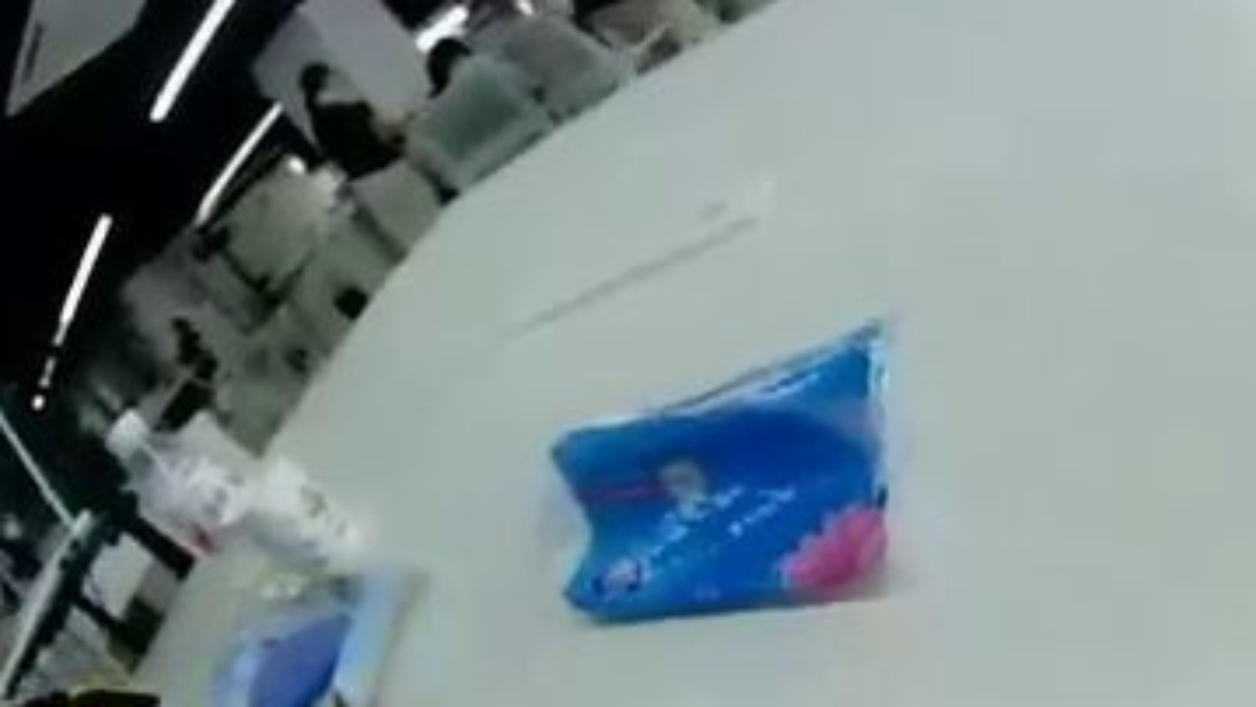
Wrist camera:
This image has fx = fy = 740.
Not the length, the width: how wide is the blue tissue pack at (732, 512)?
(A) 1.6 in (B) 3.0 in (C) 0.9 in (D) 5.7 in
(B)
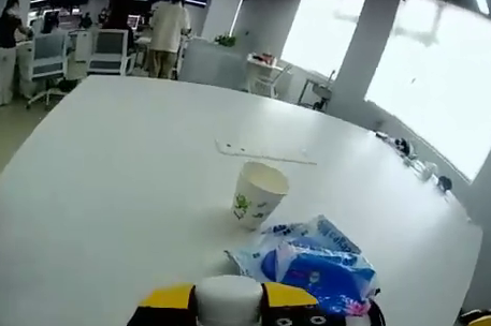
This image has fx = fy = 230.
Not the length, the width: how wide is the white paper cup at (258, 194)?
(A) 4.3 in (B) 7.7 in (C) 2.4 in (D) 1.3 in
(C)
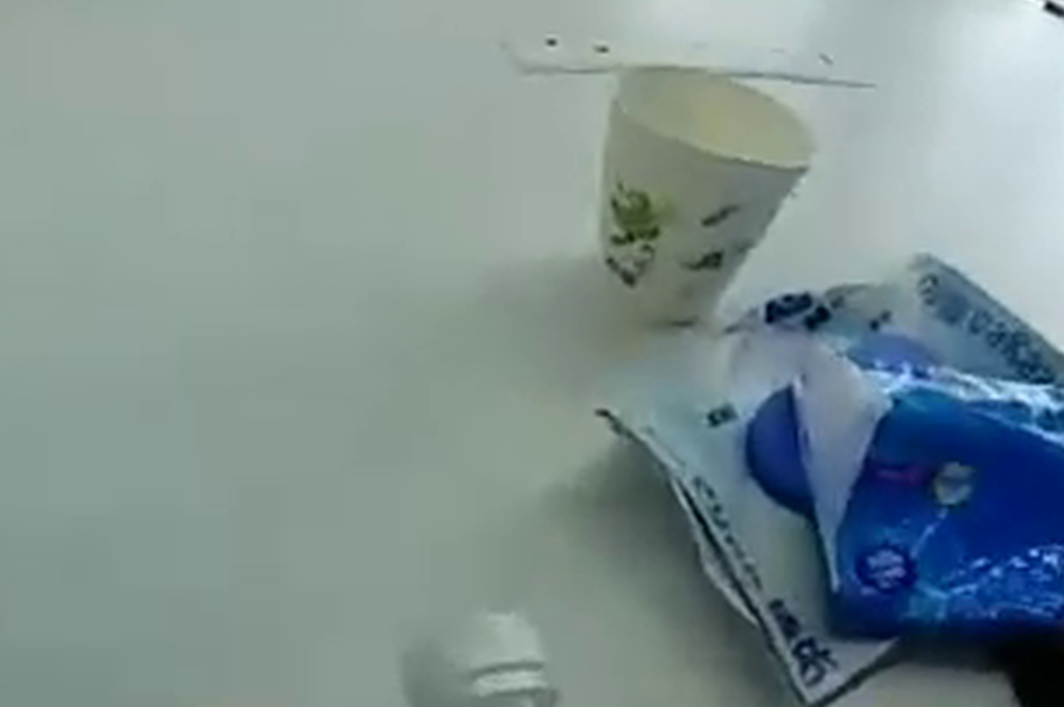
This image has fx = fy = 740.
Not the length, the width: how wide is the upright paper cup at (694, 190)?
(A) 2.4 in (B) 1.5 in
(A)
